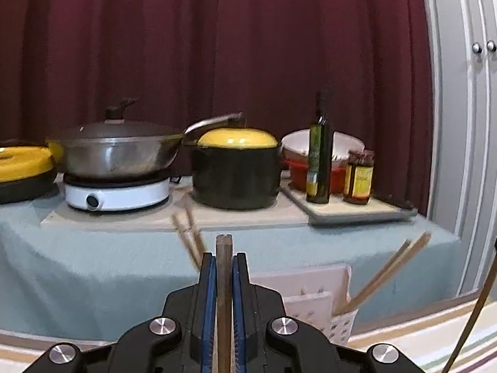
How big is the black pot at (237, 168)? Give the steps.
Real size ≈ 20.8 cm
Edge pixels: (192, 169), (280, 169)
Size in pixels = 280 - 192 = 88 px
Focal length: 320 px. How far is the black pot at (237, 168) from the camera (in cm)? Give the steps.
Distance = focal length × real size / size in pixels = 320 × 20.8 / 88 = 75.6 cm
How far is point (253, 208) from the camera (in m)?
0.744
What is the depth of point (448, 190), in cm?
101.5
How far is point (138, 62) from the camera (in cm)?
98.8
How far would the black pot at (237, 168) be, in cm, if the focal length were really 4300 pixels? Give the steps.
Distance = focal length × real size / size in pixels = 4300 × 20.8 / 88 = 1016.4 cm
